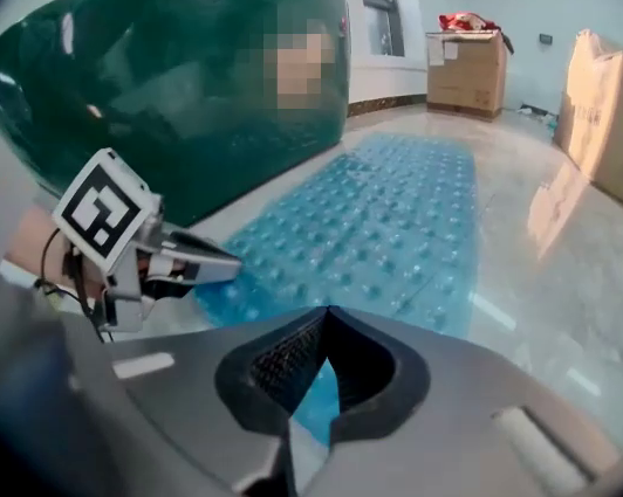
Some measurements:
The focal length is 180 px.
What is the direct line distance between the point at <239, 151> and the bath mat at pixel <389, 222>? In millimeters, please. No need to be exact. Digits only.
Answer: 378
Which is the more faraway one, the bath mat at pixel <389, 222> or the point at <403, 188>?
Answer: point at <403, 188>
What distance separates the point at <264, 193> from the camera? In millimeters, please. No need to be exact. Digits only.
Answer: 445
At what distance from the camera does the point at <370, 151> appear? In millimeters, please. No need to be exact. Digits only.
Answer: 489
